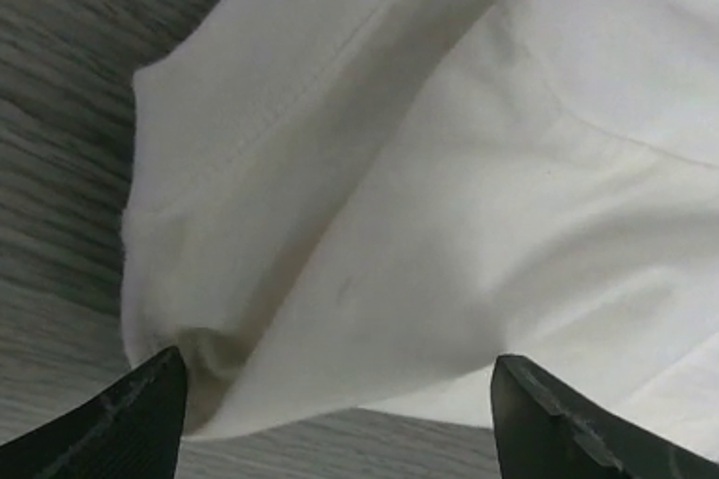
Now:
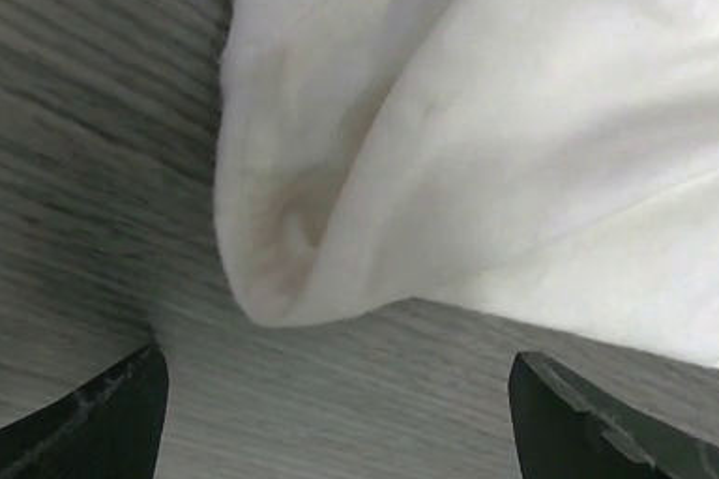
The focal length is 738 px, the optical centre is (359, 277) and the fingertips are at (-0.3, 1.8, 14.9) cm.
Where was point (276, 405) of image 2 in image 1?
out of view
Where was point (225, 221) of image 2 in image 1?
[135, 349]
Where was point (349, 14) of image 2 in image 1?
[248, 176]
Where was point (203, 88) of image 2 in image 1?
[107, 234]
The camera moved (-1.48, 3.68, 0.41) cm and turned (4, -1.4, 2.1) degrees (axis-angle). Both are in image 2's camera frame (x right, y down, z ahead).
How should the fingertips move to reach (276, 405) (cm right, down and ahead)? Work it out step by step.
Same point in image 1: out of view, so can't triangulate
Depth by eye ≈ 16.7 cm
Right of the camera = (x − centre x) × depth ÷ focal length = (276 − 359) × 16.7 ÷ 738 = -1.9 cm
Down from the camera = (y − centre y) × depth ÷ focal length = (405 − 277) × 16.7 ÷ 738 = 2.9 cm
From the fingertips = (right, down, depth) − fingertips = (-1.9, 2.9, 16.7) − (-0.3, 1.8, 14.9) = (-1.6, 1.1, 1.8) cm
Is that point where the fingertips would close? no
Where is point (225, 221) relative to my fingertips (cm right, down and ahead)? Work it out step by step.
Same point in image 1: (135, 349)
Lens distortion: small
Corrected for the turn = (135, 349) rotated by (-4, 1.4, -2.1) degrees = (156, 409)
Disparity in y = 409 − 221 = 188 px
Pixels from centre = 409 − 277 = 132 px
Depth = (focal length × move down − pixels from centre × move ahead) ÷ disparity = (738 × 3.68 − 132 × 0.41) ÷ 188 = (2715.84 − 54.12) ÷ 188 = 2661.72 ÷ 188 = 14.2 cm
Right of the camera = (x − centre x) × depth ÷ focal length = (225 − 359) × 14.2 ÷ 738 = -2.6 cm
Down from the camera = (y − centre y) × depth ÷ focal length = (221 − 277) × 14.2 ÷ 738 = -1.1 cm
From the fingertips = (right, down, depth) − fingertips = (-2.6, -1.1, 14.2) − (-0.3, 1.8, 14.9) = (-2.3, -2.9, -0.7) cm
Is that point where the fingertips would close? no
